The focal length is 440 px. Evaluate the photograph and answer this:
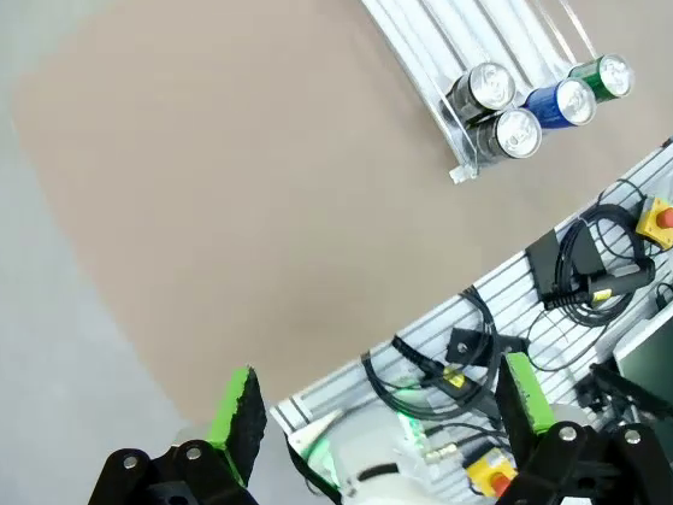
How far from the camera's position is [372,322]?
55.3cm

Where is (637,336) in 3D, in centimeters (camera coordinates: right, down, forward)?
(57.9, 16.3, 68.8)

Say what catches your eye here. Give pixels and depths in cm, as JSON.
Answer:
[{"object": "slotted panel", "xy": [527, 282], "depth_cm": 71.6}]

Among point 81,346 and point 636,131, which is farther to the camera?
point 81,346

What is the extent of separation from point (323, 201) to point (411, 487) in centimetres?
38.1

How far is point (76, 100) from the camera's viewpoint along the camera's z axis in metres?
0.491

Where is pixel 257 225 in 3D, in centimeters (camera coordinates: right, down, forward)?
(-9.8, -3.2, 52.9)

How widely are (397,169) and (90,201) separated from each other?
40.3cm

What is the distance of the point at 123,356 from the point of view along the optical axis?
1.445 m

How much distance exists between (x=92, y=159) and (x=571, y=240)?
77.3cm

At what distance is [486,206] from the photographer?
1.786ft

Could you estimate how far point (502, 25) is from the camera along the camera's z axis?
50.6cm

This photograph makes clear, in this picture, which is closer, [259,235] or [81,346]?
[259,235]

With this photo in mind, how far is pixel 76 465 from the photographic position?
4.886 feet

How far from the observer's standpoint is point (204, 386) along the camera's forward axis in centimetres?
54.9

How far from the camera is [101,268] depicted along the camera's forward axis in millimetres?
523

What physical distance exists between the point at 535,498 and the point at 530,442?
0.076 feet

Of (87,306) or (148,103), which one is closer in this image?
(148,103)
